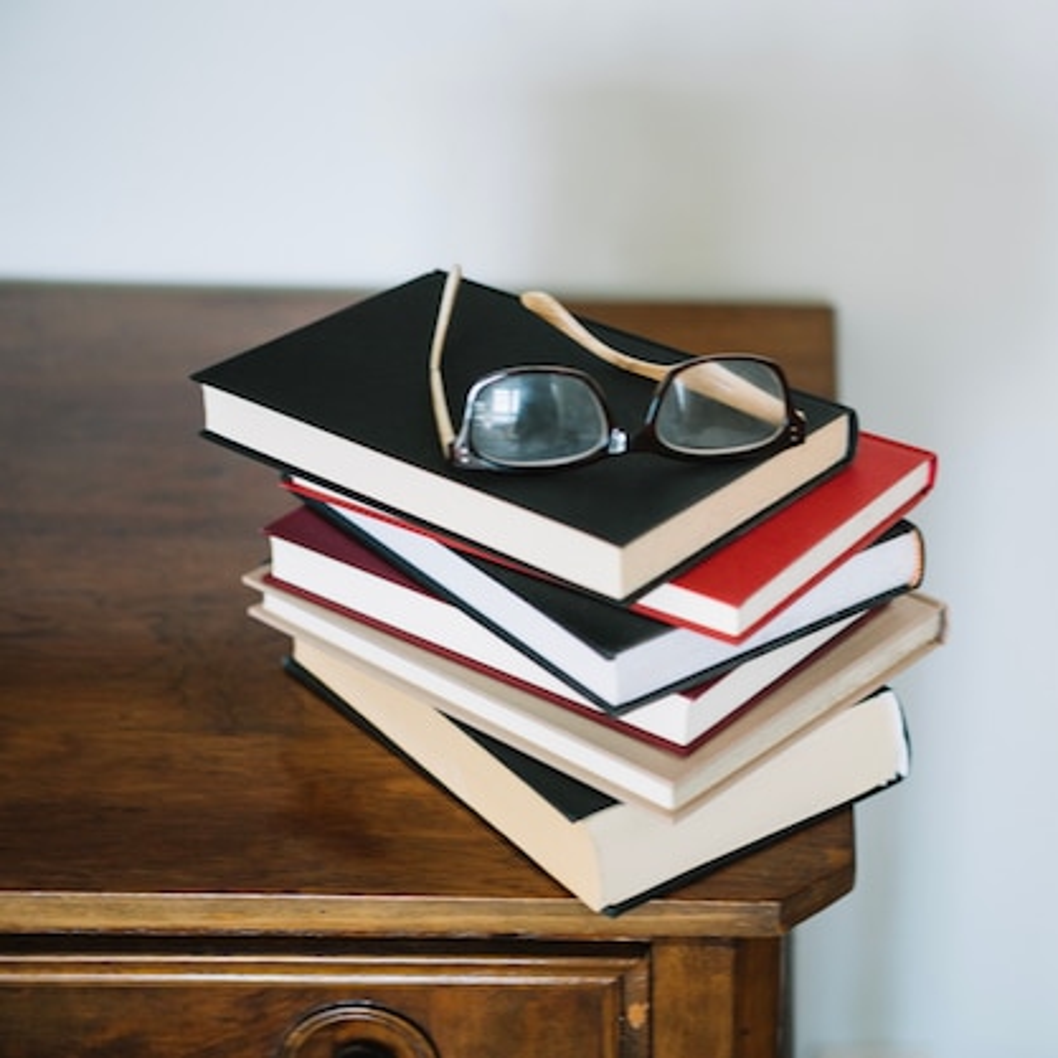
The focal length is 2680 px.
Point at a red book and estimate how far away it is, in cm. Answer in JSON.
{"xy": [749, 554], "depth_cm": 90.7}
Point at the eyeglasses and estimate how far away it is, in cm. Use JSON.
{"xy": [584, 417], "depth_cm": 92.6}
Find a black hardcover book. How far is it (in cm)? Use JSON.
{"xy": [534, 521], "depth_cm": 89.4}
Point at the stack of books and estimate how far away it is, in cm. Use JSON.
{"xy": [584, 597], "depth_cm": 90.7}
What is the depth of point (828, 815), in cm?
96.6
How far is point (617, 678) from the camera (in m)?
0.889
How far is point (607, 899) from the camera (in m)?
0.910
